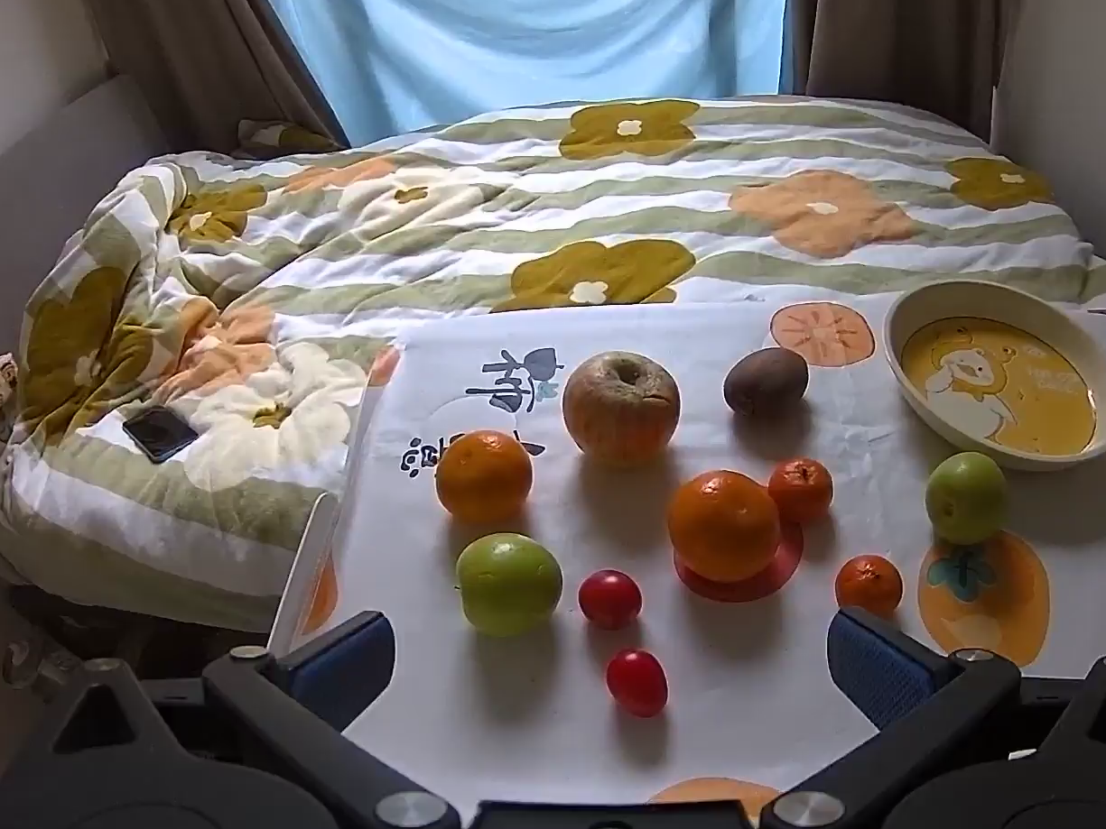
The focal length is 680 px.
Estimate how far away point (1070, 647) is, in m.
0.316
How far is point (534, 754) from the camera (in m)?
0.318
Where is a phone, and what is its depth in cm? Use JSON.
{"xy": [159, 432], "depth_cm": 80.4}
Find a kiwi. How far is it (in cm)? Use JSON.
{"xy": [764, 381], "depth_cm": 43.6}
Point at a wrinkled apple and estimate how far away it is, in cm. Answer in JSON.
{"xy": [619, 408], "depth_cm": 39.4}
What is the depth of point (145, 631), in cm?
93.9
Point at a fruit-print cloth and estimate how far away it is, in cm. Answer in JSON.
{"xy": [712, 345], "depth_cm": 51.5}
